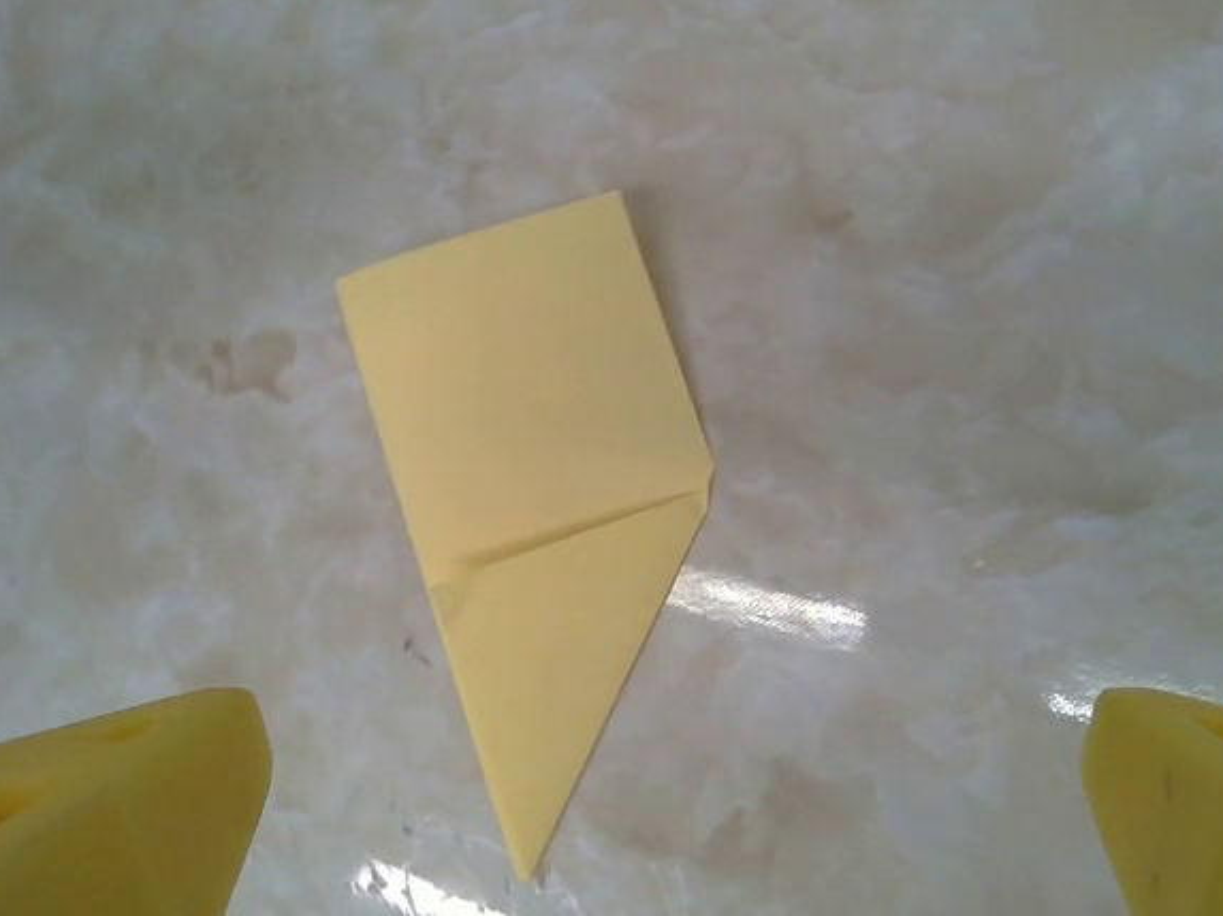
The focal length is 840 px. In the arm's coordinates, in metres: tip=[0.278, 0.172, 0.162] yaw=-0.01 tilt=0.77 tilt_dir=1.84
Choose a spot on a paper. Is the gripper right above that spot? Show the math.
Paper: pixel (536, 423)
Where the gripper would land: (813, 686)
Offset right in the picture ~ -0.086 m
Offset up in the picture ~ 0.082 m
Picture right, in the arm's axes = (cos(yaw), sin(yaw)) = (cos(-0.01), sin(-0.01)) = (1.000, -0.010)
Picture up, in the arm's axes = (-sin(yaw), cos(yaw)) = (0.010, 1.000)
Move = offset right * picture right + offset up * picture up = -0.086 * (1.000, -0.010) + 0.082 * (0.010, 1.000) = (-0.085, 0.083) m
New position = tip + move = (0.278, 0.172) + (-0.085, 0.083) = (0.193, 0.255) m
Distance to move = sqrt((-0.085)**2 + 0.083**2) = 0.119 m
Lined up (within 0.02 m)? 0.119 >= 0.02, so no
